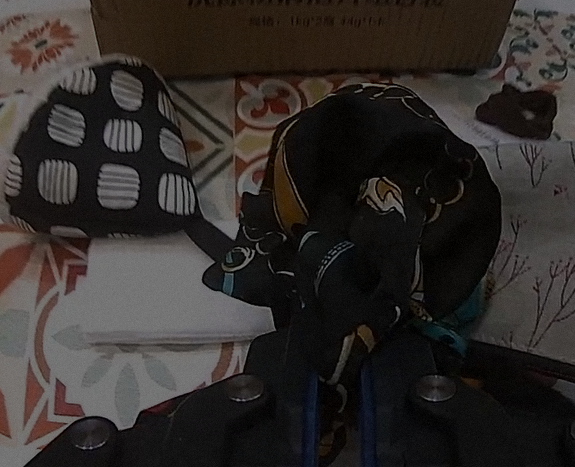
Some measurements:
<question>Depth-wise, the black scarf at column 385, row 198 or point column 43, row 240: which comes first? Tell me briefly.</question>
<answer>The black scarf at column 385, row 198 is nearer.</answer>
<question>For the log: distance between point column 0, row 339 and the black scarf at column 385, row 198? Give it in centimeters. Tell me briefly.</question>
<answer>About 17.5 centimetres apart.</answer>
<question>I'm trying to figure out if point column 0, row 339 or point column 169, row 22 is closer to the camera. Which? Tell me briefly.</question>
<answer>It looks like point column 0, row 339 is nearer.</answer>
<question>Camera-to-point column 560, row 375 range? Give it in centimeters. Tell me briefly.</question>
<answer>I'd estimate 14.3 centimetres.</answer>
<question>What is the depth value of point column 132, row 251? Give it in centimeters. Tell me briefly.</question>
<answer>It's 19.8 centimetres away.</answer>
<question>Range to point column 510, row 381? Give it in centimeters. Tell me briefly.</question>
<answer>Looks like 17.1 centimetres.</answer>
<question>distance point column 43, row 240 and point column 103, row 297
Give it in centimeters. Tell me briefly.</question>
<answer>Just about 5.2 centimetres.</answer>
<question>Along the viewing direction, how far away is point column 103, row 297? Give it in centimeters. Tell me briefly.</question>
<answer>Depth: 18.9 centimetres.</answer>
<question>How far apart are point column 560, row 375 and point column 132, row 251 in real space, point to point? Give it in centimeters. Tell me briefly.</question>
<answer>About 16.6 centimetres, straight-line.</answer>
